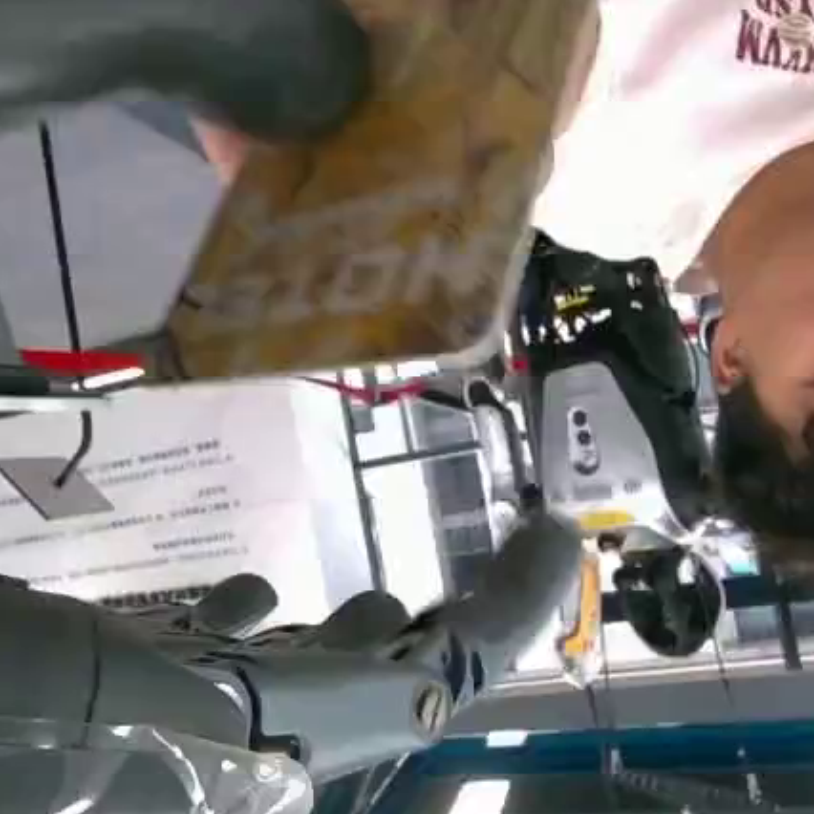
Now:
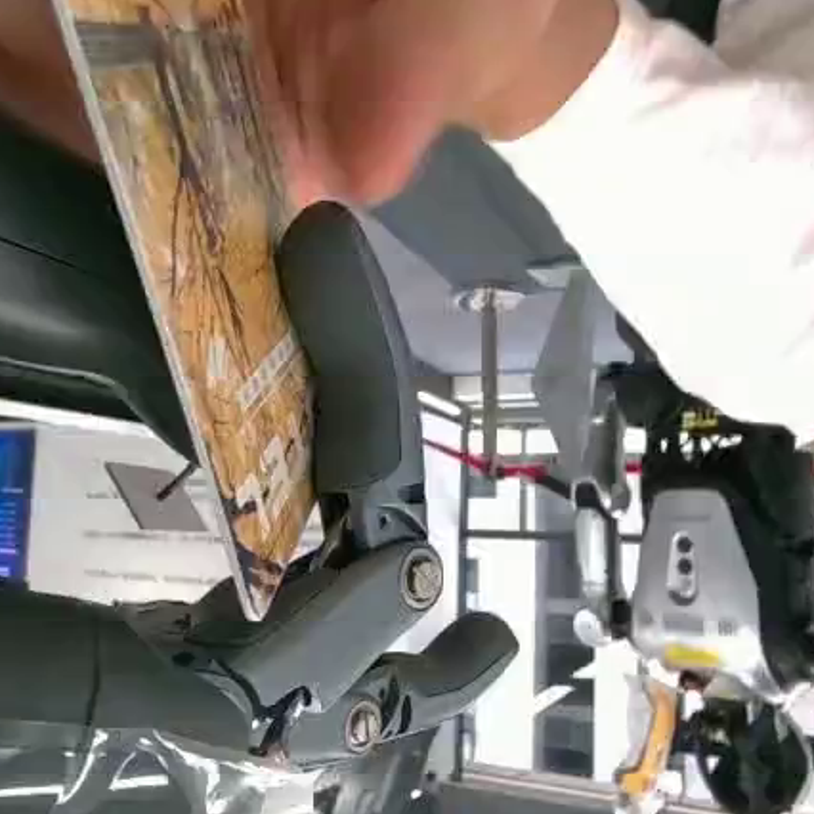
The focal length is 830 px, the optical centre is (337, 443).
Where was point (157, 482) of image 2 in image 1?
[51, 471]
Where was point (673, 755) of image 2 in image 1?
[604, 614]
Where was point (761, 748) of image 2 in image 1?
[679, 588]
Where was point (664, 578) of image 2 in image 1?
[566, 453]
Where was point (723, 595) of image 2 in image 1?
[623, 456]
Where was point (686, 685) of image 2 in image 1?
[605, 546]
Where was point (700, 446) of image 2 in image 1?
[574, 326]
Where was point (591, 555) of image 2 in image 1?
[494, 448]
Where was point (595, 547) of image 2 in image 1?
[496, 440]
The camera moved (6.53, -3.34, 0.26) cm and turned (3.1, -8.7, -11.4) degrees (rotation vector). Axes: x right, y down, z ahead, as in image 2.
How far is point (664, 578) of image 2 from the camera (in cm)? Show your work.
Match in image 1: (566, 453)
Lens distortion: small
With the camera's turn undone = (566, 453) rotated by (-3.1, 8.7, 11.4) degrees = (697, 560)
Shift in x = 697 − 664 = 33 px
Pixels from centre = 697 − 337 = 360 px
Depth = (focal length × move right − pixels from centre × move ahead) / shift = (830 × 6.53 − 360 × 0.26) / 33 = (5419.9 − 93.6) / 33 = 5326.3 / 33 = 161.4 cm
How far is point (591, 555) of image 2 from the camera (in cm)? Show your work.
Match in image 1: (494, 448)
Lens distortion: small
With the camera's turn undone = (494, 448) rotated by (-3.1, 8.7, 11.4) degrees = (620, 539)
Shift in x = 620 − 591 = 29 px
Pixels from centre = 620 − 337 = 283 px
Depth = (focal length × move right − pixels from centre × move ahead) / shift = (830 × 6.53 − 283 × 0.26) / 29 = (5419.9 − 73.58) / 29 = 5346.32 / 29 = 184.4 cm
